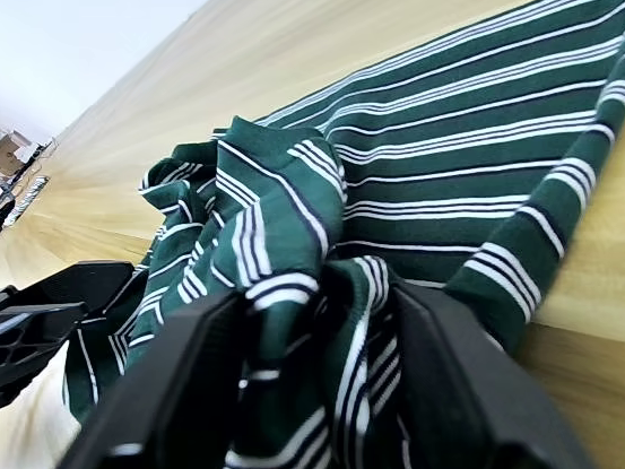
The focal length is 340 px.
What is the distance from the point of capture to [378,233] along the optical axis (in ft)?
0.47

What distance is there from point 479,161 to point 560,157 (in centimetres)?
2.6

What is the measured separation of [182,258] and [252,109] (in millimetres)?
181

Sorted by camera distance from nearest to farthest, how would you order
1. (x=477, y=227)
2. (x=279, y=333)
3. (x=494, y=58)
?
(x=279, y=333)
(x=477, y=227)
(x=494, y=58)

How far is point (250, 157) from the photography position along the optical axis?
0.15m

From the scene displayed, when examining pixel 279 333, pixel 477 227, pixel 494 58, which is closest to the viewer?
pixel 279 333

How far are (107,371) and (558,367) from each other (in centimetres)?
21.4

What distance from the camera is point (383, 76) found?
20.5 cm

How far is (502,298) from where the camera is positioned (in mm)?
95

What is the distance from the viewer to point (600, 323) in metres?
0.09

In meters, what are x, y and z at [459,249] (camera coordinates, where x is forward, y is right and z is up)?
(0.118, 0.052, -0.005)

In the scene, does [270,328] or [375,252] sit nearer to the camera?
[270,328]

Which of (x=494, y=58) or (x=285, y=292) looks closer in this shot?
(x=285, y=292)

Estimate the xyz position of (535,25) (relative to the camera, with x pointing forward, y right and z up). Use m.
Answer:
(0.151, 0.099, 0.093)

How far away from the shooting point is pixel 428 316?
7.0 cm

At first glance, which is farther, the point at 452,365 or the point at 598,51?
the point at 598,51

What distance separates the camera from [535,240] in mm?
101

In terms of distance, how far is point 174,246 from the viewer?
7.66 inches

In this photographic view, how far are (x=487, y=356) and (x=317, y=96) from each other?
0.23m

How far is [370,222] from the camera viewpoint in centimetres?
14.9

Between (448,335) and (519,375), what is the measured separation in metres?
0.01

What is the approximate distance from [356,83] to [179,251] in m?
0.15

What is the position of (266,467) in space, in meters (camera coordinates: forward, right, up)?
(0.075, -0.010, -0.052)
